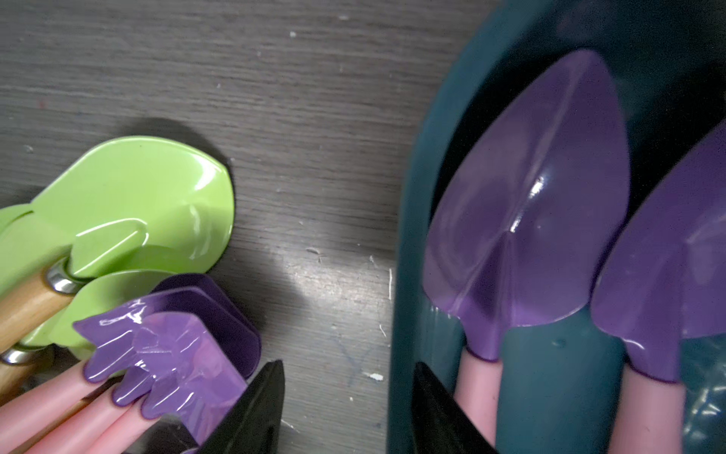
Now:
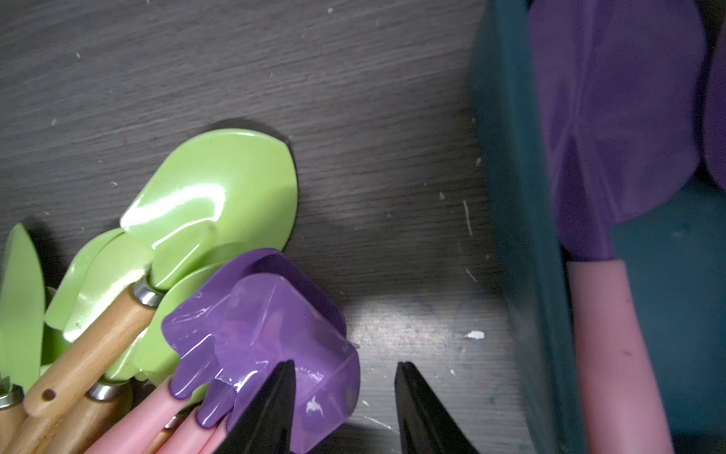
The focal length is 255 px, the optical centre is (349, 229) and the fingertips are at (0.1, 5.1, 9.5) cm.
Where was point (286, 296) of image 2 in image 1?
[198, 331]
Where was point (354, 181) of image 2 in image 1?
[291, 222]
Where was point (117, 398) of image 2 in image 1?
[32, 362]
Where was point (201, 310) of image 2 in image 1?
[116, 318]
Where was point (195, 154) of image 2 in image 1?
[121, 156]
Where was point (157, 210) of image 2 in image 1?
[76, 201]
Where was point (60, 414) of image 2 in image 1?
out of view
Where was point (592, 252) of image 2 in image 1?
[481, 348]
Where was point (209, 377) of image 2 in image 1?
[127, 363]
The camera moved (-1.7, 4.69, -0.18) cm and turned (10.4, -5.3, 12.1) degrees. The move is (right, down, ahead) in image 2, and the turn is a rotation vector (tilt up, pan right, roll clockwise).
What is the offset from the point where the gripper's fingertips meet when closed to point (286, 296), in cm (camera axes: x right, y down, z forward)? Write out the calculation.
Same point in image 1: (198, 331)
Lens distortion: small
Without the rotation = (198, 331) rotated by (-10.4, 5.3, -12.1) degrees = (245, 413)
Shift in y = 413 - 296 = 117 px
Pixels from centre = 413 - 229 = 184 px
Depth = (focal length * move down - pixels from centre * move ahead) / shift = (255 * 4.69 - 184 * (-0.18)) / 117 = (1195.95 - (-33.12)) / 117 = 1229.07 / 117 = 10.5 cm
Right of the camera ~ -2.6 cm
Down from the camera ~ 2.6 cm
Offset = (right, down, depth) - fingertips = (-2.6, 2.6, 10.5) - (0.1, 5.1, 9.5) = (-2.7, -2.5, 1.0) cm
Between the fingers? no
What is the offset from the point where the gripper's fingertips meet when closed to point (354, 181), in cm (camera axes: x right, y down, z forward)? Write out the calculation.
Same point in image 1: (291, 222)
Lens distortion: small
Without the rotation = (291, 222) rotated by (-10.4, 5.3, -12.1) degrees = (319, 278)
Shift in y = 278 - 181 = 97 px
Pixels from centre = 278 - 229 = 49 px
Depth = (focal length * move down - pixels from centre * move ahead) / shift = (255 * 4.69 - 49 * (-0.18)) / 97 = (1195.95 - (-8.82)) / 97 = 1204.77 / 97 = 12.4 cm
Right of the camera ~ 0.2 cm
Down from the camera ~ -2.2 cm
Offset = (right, down, depth) - fingertips = (0.2, -2.2, 12.4) - (0.1, 5.1, 9.5) = (0.1, -7.3, 2.9) cm
Between the fingers? no
